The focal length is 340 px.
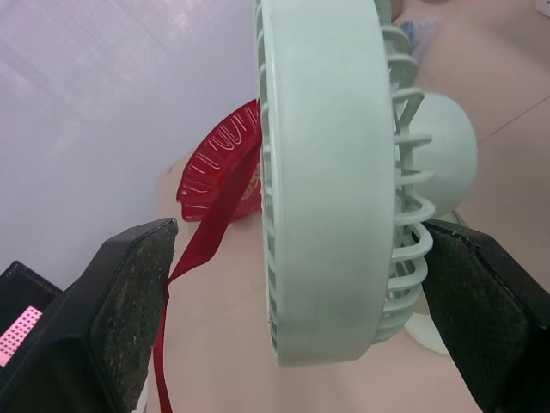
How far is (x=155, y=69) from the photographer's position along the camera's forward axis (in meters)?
0.694

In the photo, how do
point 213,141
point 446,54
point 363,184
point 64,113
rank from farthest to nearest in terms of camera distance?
point 64,113 → point 213,141 → point 446,54 → point 363,184

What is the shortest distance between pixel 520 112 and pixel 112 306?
0.370 meters

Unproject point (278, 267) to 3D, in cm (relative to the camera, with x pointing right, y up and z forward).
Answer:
(0.1, -1.2, 6.7)

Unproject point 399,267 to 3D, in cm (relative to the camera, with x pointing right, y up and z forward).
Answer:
(2.9, -1.4, 7.7)

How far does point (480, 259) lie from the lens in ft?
0.226

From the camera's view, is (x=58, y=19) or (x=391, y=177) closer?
(x=391, y=177)

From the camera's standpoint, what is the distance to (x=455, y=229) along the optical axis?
0.266 ft

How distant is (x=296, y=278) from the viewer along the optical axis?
67mm

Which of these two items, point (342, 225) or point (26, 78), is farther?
point (26, 78)

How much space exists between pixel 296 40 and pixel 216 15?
0.693m

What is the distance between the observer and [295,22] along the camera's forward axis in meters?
0.067

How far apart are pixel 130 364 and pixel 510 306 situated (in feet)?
0.240

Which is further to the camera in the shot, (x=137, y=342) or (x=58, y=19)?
(x=58, y=19)

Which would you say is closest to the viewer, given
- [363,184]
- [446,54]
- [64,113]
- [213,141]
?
[363,184]

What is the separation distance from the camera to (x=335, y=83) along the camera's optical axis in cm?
6.4

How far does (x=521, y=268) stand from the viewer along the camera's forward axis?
2.59 inches

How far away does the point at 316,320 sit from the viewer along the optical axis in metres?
0.073

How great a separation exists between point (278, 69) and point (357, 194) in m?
0.028

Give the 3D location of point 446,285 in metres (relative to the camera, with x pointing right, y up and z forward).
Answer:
(0.041, -0.019, 0.080)

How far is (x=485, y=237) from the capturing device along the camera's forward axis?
0.074 meters

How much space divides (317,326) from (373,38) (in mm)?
61

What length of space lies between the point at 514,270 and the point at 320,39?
5.9 cm
